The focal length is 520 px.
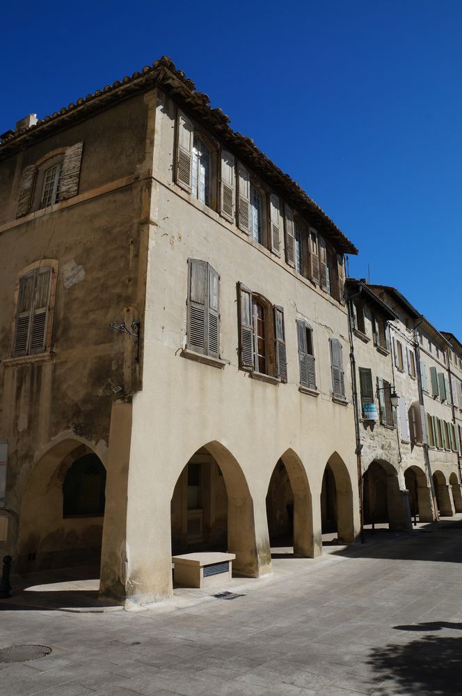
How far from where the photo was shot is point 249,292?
1266cm

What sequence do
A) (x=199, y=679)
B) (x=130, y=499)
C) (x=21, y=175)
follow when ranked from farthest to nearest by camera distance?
(x=21, y=175), (x=130, y=499), (x=199, y=679)

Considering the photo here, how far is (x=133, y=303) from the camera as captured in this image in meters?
9.48

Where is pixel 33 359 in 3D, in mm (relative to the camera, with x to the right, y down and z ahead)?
(-4154, 234, 10812)

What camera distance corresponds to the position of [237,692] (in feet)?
16.1

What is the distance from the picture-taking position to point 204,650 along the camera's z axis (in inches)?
245

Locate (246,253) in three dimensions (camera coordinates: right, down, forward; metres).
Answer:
(0.40, -2.38, 13.03)

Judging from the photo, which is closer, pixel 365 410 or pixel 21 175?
pixel 21 175

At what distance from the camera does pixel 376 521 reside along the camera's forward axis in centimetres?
2555

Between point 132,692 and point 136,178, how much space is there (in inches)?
341

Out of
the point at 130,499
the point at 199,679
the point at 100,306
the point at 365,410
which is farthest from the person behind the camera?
the point at 365,410

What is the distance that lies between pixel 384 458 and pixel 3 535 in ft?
46.0

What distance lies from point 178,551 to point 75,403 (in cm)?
604

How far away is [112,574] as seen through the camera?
27.2 feet

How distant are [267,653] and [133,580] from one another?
290cm

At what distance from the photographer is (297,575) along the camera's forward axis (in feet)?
38.5

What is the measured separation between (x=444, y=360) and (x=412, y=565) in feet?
78.7

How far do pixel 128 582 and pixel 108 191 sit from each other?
7.46 metres

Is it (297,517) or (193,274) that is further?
(297,517)

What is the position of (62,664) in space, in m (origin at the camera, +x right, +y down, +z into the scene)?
(-1.82, 3.41, 5.57)

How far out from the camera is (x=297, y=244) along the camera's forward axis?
16328 mm

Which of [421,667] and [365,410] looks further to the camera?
[365,410]

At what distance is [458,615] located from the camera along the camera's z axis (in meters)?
7.93
